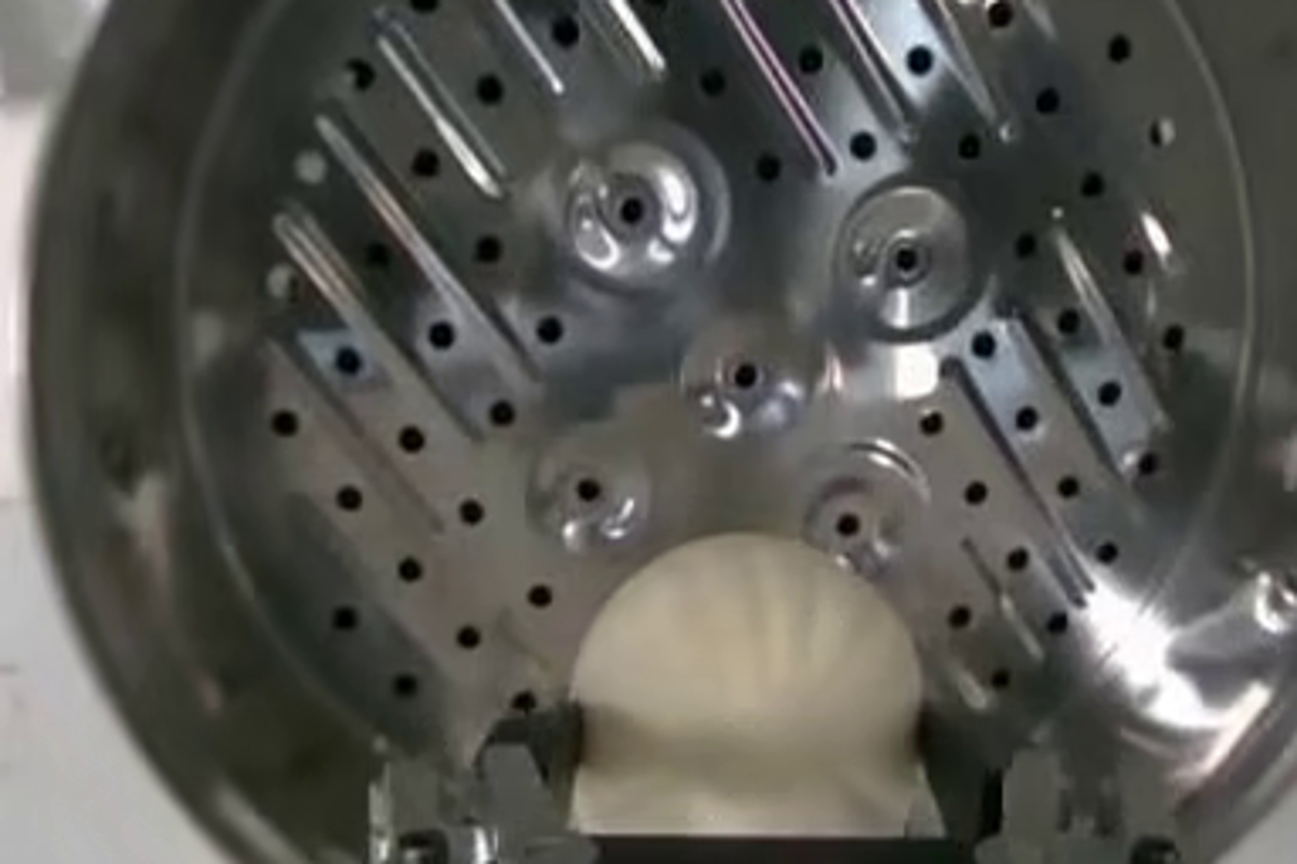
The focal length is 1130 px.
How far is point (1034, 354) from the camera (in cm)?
30.9
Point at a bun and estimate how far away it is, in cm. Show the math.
Location: (743, 689)
Edge pixels: (573, 684), (922, 684)
Span in pixels = 922 − 573 = 349 px
Physical span ≈ 7.4 cm
Distance = focal length × physical span ÷ span in pixels = 1130 × 7.4 ÷ 349 = 24.0 cm
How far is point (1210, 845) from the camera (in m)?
0.260
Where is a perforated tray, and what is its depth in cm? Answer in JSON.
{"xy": [739, 350], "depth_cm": 29.6}
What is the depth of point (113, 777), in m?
0.452
